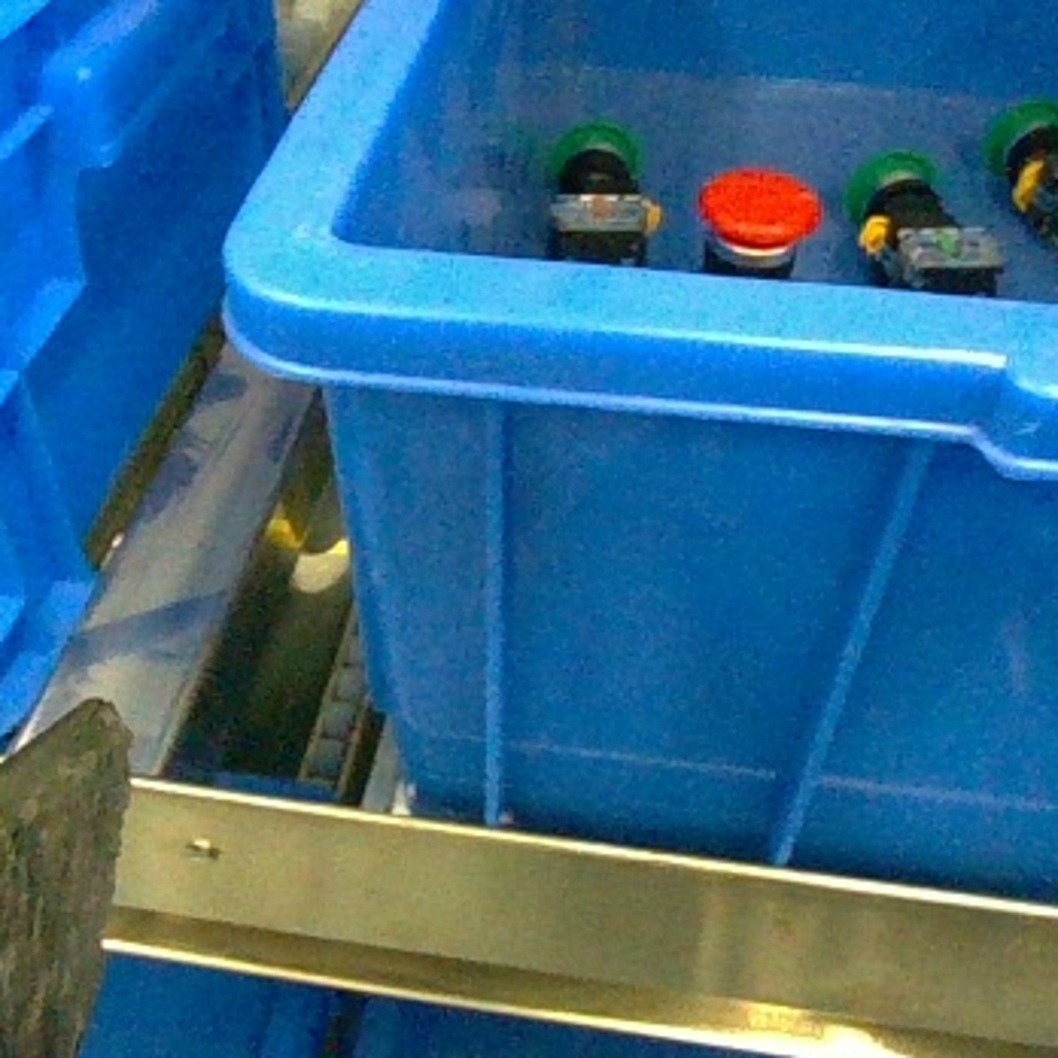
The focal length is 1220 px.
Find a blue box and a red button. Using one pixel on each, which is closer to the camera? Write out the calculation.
Blue box: at (813, 573), depth: about 21.3 cm
Red button: at (758, 208), depth: about 40.9 cm
Comparison: 21.3 < 40.9
Answer: blue box
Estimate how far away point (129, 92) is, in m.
0.323
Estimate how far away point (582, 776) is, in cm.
27.6
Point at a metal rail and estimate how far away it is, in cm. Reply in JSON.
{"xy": [892, 980], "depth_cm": 27.0}
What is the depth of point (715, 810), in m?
0.275
